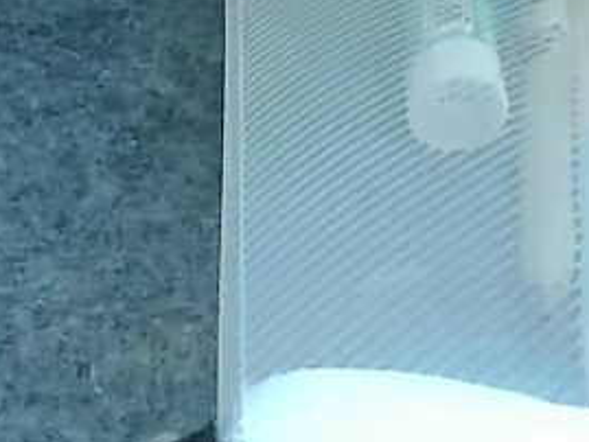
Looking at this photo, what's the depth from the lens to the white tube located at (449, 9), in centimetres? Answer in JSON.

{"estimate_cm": 24.4}

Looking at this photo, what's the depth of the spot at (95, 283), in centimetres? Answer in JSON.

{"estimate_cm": 25.4}

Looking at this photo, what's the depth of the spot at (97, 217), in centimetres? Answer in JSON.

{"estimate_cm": 25.8}

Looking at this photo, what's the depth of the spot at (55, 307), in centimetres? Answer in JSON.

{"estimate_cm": 25.3}

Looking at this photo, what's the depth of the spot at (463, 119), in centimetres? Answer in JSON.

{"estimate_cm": 23.2}

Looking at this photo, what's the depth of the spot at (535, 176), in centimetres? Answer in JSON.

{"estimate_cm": 22.8}

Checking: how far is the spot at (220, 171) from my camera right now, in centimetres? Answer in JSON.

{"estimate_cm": 26.2}

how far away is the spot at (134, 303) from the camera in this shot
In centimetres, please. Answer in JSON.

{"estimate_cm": 25.3}

